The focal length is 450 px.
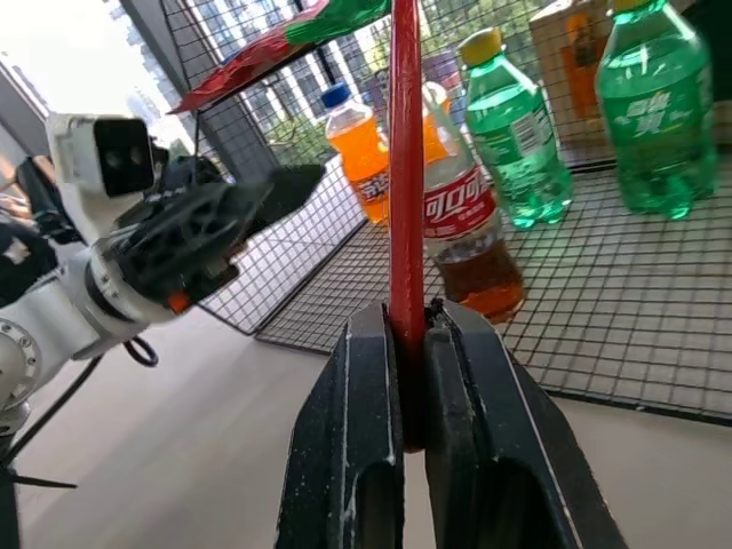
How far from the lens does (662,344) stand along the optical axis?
23.4 cm

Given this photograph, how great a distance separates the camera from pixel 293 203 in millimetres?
253

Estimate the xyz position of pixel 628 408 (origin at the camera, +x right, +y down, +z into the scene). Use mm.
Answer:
(128, 65, 214)

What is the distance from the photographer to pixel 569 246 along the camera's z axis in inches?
13.33

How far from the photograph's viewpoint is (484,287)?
0.294 metres

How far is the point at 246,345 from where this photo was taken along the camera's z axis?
44.3 centimetres

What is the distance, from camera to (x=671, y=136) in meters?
0.278

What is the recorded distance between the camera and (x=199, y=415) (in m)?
0.382

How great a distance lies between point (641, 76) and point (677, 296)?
13.5 cm

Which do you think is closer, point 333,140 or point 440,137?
point 440,137

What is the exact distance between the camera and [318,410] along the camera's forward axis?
67 millimetres

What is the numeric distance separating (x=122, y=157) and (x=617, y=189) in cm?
35.9

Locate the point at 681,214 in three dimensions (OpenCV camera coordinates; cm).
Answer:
(21.8, -4.0, 30.6)

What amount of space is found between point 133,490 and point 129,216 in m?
0.223

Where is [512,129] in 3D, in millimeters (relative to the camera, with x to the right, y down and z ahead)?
(111, -105, 328)

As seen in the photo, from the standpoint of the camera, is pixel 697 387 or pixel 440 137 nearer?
pixel 697 387

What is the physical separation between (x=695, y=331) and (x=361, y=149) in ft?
1.104

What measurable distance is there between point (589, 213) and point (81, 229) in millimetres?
355

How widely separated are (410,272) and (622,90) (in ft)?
0.909

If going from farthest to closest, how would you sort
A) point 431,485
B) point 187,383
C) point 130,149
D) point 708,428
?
1. point 187,383
2. point 130,149
3. point 708,428
4. point 431,485

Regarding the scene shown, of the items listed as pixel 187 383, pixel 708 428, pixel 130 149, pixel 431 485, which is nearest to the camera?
pixel 431 485

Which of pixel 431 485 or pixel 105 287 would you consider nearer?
pixel 431 485

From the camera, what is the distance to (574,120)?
0.449 m
